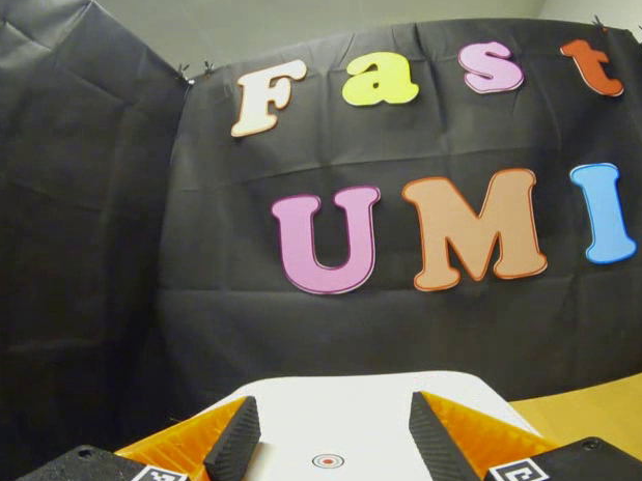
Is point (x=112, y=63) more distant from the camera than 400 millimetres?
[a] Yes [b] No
[a] Yes
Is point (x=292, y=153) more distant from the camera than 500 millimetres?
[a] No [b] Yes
[b] Yes
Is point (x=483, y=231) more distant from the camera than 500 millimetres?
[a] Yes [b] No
[a] Yes
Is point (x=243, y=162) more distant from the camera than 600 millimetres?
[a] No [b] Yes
[b] Yes
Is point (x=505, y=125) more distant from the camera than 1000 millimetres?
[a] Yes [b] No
[b] No
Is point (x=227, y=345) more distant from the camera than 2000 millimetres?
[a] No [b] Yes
[a] No
